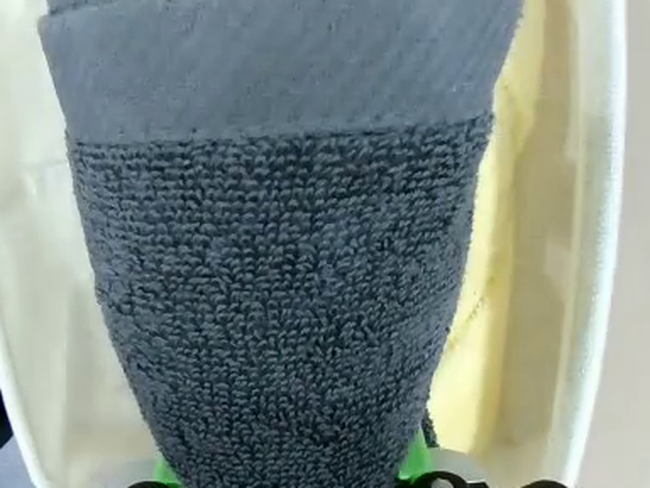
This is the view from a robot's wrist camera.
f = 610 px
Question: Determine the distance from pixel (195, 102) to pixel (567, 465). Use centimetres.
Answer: My estimate is 18.1 centimetres.

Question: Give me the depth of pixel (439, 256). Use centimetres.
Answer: Pixel (439, 256) sits about 8.4 centimetres away.

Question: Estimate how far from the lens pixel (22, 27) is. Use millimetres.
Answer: It's 209 millimetres away.

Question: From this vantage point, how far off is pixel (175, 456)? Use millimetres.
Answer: The depth is 94 millimetres.

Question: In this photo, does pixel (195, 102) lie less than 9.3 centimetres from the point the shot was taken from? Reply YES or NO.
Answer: YES.

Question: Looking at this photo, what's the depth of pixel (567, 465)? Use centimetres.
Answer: About 18.9 centimetres from the camera.

